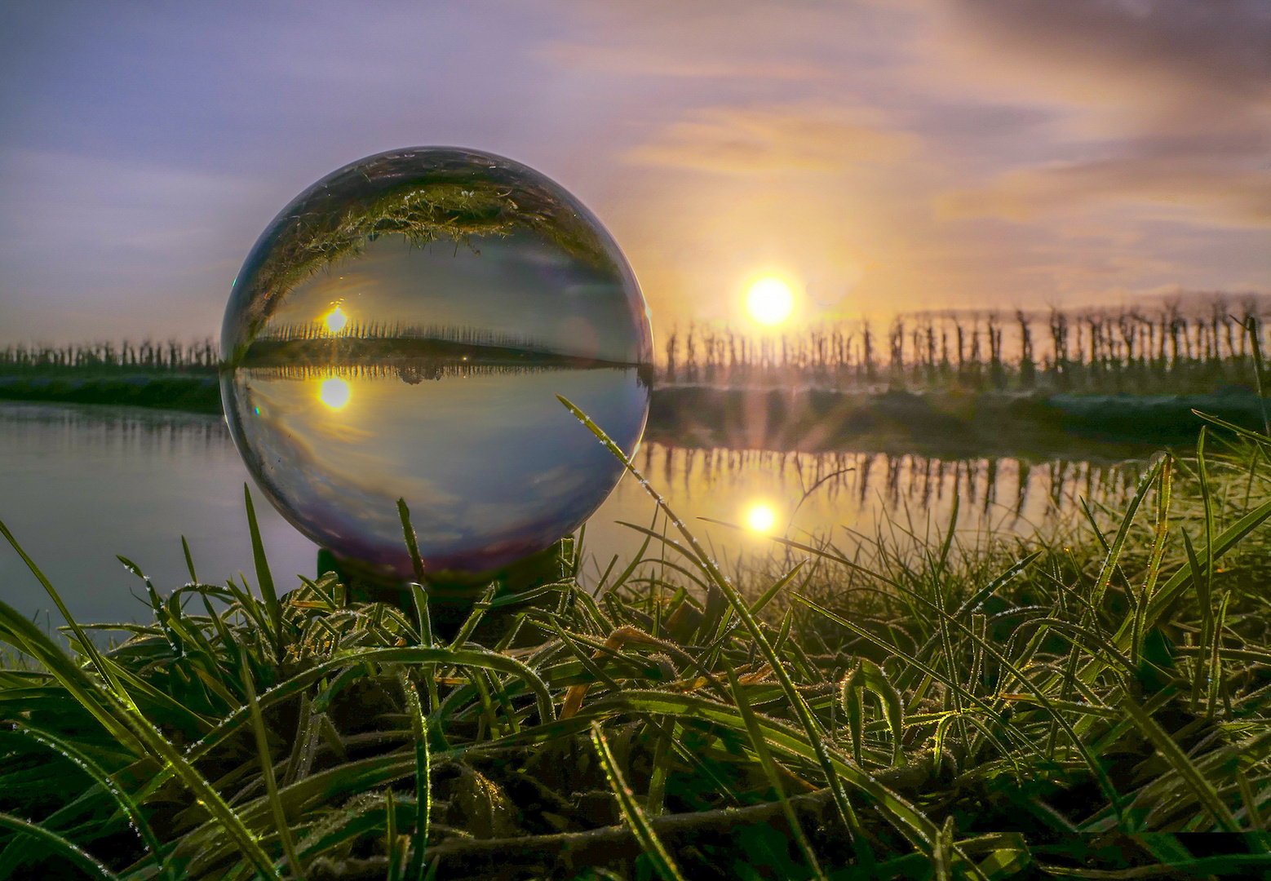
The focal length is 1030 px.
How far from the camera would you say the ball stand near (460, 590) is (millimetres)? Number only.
205

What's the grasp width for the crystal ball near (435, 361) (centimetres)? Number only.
8

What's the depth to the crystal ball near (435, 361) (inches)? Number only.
7

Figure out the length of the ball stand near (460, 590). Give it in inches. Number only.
2

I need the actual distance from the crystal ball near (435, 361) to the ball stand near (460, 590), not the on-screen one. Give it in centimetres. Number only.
5

